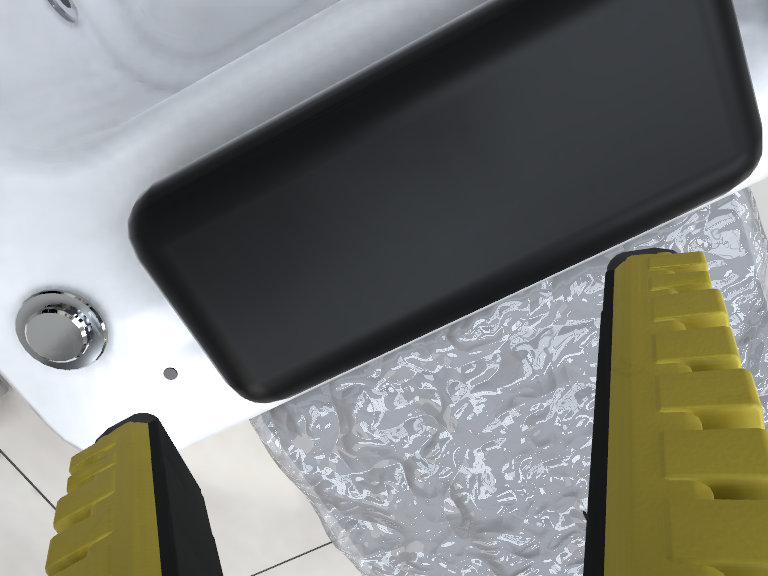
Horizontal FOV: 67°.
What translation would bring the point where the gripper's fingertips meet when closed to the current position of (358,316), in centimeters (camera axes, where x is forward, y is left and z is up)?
(11.6, 1.3, 1.1)

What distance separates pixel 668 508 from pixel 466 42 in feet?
0.641

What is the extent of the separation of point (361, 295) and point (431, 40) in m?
0.107

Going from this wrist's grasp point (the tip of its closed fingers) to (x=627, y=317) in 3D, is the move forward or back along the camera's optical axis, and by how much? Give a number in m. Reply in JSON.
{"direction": "back", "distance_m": 0.035}

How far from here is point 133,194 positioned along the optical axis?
0.290m

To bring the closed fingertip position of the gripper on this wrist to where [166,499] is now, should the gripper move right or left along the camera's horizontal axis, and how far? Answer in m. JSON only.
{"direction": "left", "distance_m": 0.041}

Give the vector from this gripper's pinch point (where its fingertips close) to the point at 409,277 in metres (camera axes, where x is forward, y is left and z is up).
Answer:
(0.110, -0.010, 0.028)

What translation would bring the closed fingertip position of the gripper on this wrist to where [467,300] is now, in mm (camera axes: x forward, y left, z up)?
(118, -36, 18)

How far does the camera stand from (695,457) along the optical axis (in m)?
0.070

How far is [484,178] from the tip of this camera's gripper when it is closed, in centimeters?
12.4

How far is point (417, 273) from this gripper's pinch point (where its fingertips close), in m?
0.115

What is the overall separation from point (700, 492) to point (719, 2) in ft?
0.714

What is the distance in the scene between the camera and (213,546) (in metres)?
0.123

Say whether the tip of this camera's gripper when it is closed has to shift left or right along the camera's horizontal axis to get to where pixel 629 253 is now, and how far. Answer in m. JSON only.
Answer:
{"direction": "right", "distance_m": 0.051}

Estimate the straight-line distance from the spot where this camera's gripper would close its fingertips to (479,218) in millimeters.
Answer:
121

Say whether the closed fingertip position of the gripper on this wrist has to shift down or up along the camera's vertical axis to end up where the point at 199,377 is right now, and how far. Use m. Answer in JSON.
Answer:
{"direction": "down", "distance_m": 0.028}

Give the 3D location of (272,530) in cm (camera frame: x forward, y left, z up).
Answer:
(86.9, 16.7, -36.4)

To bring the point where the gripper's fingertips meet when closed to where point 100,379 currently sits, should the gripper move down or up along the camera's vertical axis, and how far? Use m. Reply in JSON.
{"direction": "down", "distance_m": 0.028}

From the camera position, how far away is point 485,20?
0.221 meters

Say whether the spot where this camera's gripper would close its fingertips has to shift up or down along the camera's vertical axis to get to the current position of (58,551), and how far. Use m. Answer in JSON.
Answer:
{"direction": "down", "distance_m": 0.021}
